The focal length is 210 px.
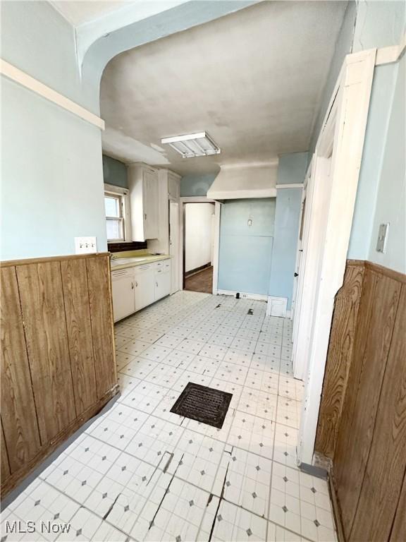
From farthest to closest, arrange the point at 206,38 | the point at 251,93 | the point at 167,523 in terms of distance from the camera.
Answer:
the point at 251,93 → the point at 206,38 → the point at 167,523

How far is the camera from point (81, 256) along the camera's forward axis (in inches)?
54.2

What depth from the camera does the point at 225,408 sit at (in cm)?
169

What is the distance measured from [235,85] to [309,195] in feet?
3.67

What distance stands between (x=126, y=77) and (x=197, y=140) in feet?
3.67

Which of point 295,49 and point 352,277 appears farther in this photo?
point 295,49

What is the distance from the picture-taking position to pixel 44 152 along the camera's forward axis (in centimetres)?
114

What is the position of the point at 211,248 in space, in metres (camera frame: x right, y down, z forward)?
(0.33, -0.90, 8.49)

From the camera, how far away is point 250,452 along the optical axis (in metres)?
1.36

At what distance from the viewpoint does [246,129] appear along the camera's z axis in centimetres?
241

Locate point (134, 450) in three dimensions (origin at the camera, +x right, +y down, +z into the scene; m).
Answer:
(-0.44, 1.16, 1.35)

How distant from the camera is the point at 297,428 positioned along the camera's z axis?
1.54 m

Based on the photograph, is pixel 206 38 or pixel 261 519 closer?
pixel 261 519

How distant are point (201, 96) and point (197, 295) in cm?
348

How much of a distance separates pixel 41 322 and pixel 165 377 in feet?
4.04

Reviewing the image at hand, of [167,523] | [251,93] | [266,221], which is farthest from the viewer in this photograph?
[266,221]

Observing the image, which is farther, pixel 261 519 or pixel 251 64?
pixel 251 64

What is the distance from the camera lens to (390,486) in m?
0.65

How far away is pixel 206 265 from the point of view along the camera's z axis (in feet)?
26.3

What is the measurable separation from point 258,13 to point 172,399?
2648 millimetres

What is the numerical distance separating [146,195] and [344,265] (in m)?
3.47

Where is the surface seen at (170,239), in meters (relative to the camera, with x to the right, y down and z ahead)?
(-0.69, -0.66, 4.38)

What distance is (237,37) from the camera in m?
1.31
